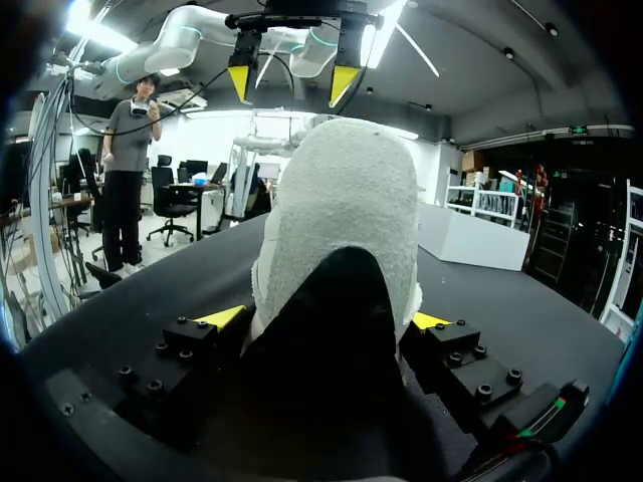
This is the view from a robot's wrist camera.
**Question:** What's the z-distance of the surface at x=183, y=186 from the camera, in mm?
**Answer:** Maybe 1545 mm.

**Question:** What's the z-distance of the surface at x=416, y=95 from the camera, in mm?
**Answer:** The camera is 3558 mm from the surface at x=416, y=95.

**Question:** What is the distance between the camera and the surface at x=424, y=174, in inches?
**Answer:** Close to 177 in.

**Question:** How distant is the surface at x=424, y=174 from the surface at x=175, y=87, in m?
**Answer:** Just about 5.95 m.

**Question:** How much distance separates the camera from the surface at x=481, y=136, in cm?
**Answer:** Close to 318 cm.

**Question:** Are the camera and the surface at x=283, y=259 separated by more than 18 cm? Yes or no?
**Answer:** No.

